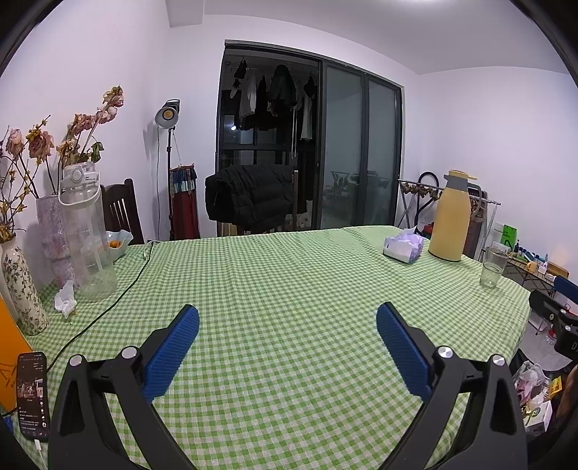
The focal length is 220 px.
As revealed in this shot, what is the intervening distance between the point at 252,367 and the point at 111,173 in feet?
4.762

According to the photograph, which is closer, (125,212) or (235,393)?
(235,393)

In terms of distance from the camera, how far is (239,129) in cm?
335.3

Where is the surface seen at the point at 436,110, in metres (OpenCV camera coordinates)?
(2.064, -1.816, 2.096)

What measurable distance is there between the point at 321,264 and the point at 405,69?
3.301m

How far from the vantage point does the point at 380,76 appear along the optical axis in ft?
6.629

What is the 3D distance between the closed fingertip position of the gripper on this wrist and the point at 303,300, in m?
0.306

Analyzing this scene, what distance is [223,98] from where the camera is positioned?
2.946 m

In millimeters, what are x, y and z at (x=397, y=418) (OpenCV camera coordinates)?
(131, 204, 172)

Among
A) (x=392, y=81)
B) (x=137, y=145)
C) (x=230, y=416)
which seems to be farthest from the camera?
(x=392, y=81)

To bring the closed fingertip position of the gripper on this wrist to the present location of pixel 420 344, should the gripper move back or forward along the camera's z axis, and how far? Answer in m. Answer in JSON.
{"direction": "back", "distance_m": 0.058}

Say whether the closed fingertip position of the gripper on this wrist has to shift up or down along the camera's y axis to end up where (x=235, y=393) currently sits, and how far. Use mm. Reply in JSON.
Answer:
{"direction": "down", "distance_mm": 147}

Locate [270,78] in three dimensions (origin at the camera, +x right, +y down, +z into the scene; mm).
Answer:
(-219, -2449, 2655)

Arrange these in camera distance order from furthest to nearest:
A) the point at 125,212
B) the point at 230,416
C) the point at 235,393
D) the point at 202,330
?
the point at 125,212 → the point at 202,330 → the point at 235,393 → the point at 230,416

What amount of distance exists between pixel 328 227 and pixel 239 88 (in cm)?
254.0

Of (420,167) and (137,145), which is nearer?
(137,145)

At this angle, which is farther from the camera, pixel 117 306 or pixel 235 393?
pixel 117 306

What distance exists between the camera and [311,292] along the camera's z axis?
453 millimetres

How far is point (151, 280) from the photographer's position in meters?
0.448

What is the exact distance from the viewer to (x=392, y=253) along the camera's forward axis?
630 millimetres

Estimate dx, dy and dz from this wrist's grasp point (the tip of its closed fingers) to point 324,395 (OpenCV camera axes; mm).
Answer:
(47, 150, 90)

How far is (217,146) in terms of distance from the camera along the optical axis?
6.279 ft

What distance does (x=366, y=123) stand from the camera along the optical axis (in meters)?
2.281

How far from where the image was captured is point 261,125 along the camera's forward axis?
11.011ft

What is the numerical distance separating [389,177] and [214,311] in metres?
2.952

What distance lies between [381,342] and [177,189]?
5.592 feet

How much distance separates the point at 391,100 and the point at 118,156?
10.173 feet
